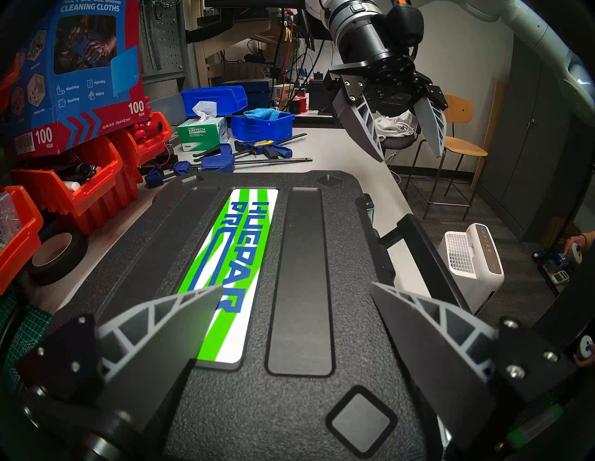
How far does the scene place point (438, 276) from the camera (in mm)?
143

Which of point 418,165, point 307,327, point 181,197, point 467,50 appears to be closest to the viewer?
point 307,327

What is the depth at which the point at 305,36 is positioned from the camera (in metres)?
1.396

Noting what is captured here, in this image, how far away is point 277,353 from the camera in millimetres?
92

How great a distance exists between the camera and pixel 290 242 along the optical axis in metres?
0.151

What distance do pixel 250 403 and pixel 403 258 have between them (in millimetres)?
272

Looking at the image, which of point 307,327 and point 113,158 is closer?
point 307,327

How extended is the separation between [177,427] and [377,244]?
141 mm

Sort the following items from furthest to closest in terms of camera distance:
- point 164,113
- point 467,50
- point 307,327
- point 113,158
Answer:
point 467,50 → point 164,113 → point 113,158 → point 307,327

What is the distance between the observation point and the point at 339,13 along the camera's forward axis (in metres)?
0.229

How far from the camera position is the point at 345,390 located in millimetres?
79

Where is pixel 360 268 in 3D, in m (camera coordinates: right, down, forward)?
(0.037, 0.022, 0.132)

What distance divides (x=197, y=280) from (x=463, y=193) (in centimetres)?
281.8

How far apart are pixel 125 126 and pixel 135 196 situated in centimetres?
16.4

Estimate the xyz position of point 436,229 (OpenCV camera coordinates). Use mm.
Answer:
(1144, -19, 1768)

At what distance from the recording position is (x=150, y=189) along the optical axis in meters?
0.461

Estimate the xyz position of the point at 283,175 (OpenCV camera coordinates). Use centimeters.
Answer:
(-1.3, -5.9, 23.2)

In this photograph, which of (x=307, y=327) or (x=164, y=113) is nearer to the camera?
(x=307, y=327)

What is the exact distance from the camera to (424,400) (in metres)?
0.072

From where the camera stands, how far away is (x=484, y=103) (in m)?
2.004

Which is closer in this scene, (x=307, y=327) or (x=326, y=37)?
(x=307, y=327)

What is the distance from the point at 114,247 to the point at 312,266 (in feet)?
0.458

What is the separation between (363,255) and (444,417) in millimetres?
96
